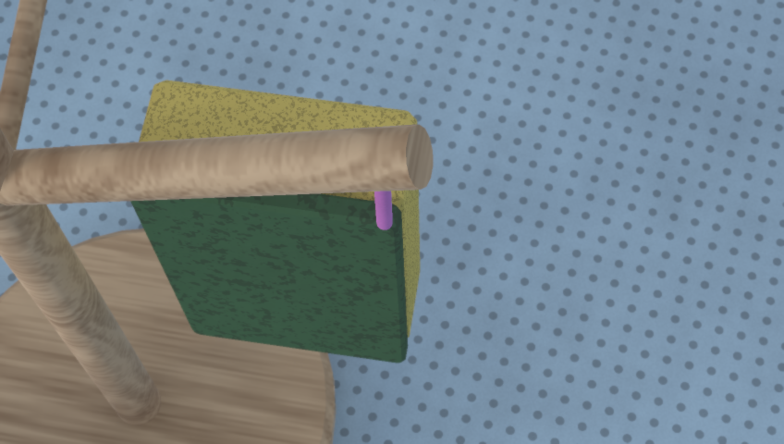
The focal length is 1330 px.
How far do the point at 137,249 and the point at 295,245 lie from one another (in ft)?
0.674

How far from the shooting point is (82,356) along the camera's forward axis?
0.408 metres

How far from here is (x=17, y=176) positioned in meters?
0.302

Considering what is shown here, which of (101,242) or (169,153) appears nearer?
(169,153)

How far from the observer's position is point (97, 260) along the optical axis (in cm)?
50.5

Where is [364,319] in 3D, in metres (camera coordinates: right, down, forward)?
(-0.007, 0.026, 0.354)

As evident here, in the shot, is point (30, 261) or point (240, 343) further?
point (240, 343)

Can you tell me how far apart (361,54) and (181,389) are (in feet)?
0.537

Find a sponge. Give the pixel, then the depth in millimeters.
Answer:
(284,243), 315 millimeters

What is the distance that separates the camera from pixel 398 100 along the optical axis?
547 mm

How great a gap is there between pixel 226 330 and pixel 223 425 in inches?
4.15

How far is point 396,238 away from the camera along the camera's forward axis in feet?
0.992

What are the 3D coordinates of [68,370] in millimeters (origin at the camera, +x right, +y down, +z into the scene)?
(-119, 54, 487)

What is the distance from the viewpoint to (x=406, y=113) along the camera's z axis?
1.011ft

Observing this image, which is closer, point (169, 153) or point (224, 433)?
point (169, 153)

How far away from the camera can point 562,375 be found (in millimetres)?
497

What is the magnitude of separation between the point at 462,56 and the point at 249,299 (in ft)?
0.755

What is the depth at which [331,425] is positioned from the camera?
479 mm
